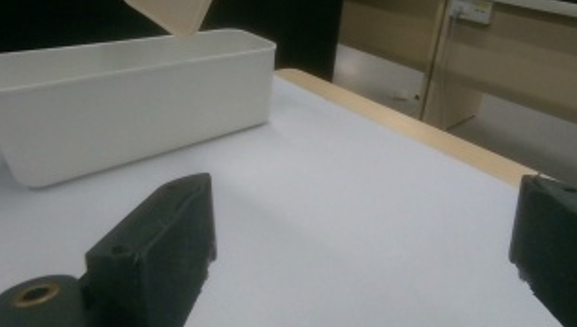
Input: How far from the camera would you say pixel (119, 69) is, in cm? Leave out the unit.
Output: 44.8
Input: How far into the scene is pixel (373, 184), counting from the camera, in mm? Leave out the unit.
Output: 392
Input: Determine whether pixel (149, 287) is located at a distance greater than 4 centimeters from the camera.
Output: yes
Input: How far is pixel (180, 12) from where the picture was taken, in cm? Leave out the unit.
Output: 38.2
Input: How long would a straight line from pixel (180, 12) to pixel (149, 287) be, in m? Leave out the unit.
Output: 0.361
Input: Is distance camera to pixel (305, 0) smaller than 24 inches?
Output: no
